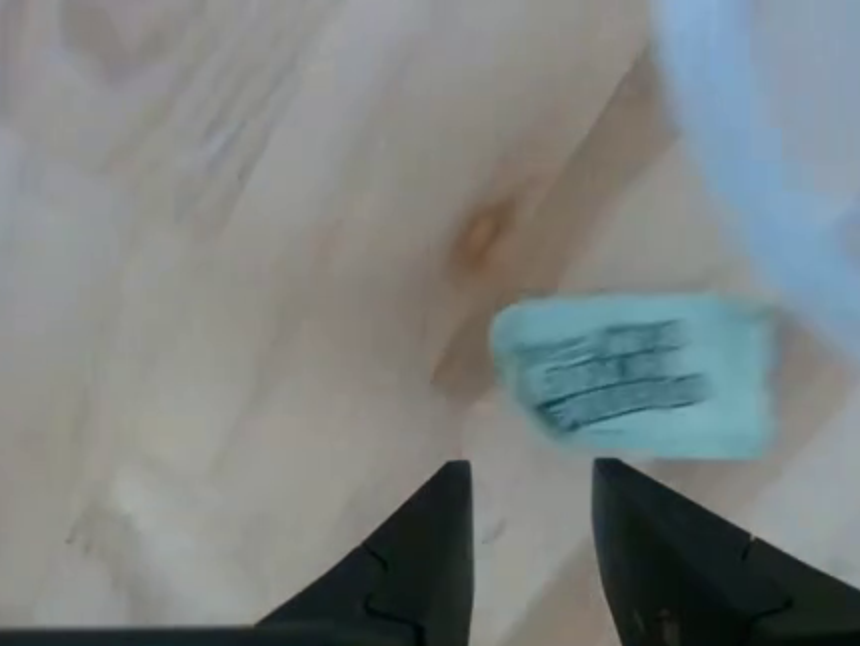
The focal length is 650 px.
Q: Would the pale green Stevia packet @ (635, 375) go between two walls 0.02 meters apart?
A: Nope
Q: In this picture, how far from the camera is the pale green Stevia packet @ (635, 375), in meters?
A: 0.121 meters
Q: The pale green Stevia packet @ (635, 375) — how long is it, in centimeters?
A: 5.2 centimeters
